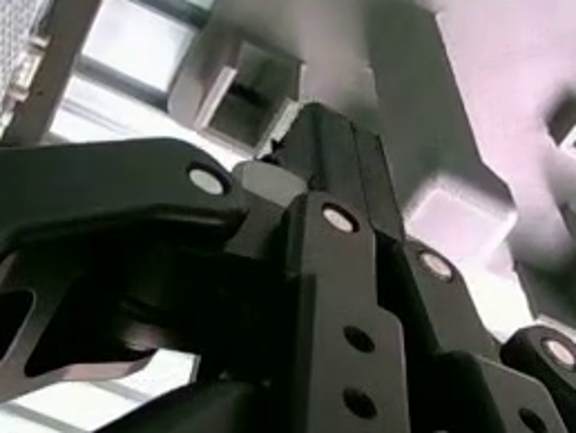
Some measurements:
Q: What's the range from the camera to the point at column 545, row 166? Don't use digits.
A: thirty-seven centimetres
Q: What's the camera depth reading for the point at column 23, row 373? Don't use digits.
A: ten centimetres
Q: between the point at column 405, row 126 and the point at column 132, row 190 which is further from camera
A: the point at column 405, row 126
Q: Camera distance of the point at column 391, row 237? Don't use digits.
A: fourteen centimetres
